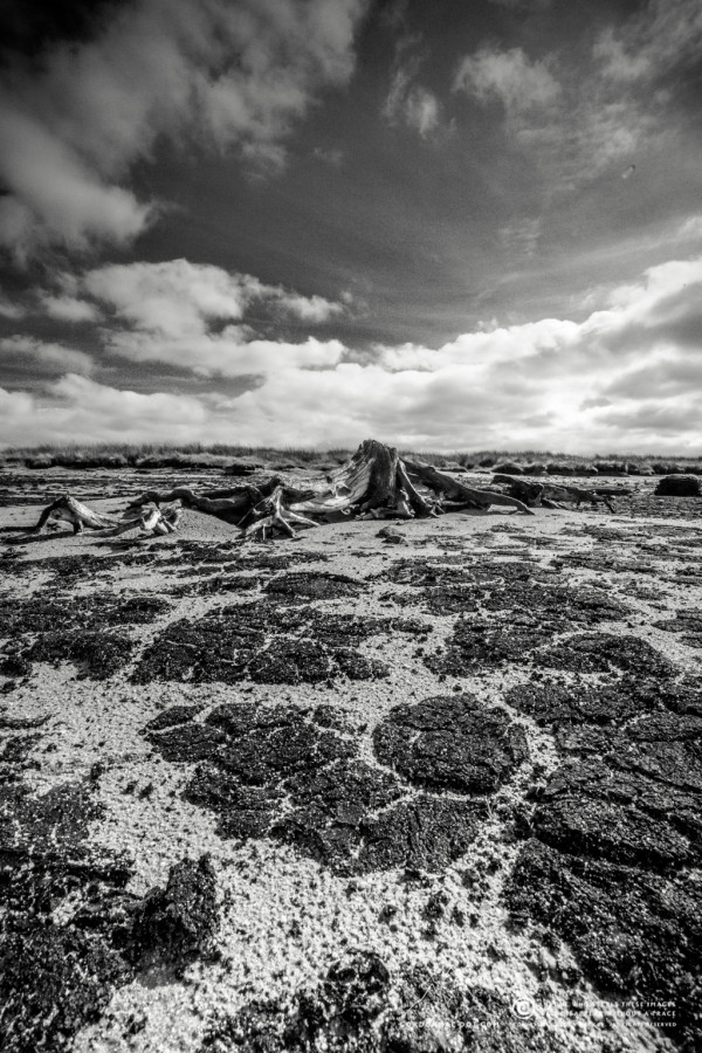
In camera coordinates, the gnarled root @ (x=71, y=515) has a depth of 14.2 feet.
The distance from the camera to the spot at (x=421, y=890) comes out to 4.7 feet.
The distance from the camera to the spot at (x=458, y=500) is 18.4 feet.
The z-distance from the camera to the spot at (x=242, y=890) is 4.7 feet.
The spot at (x=461, y=904) is at a depth of 4.6 feet.
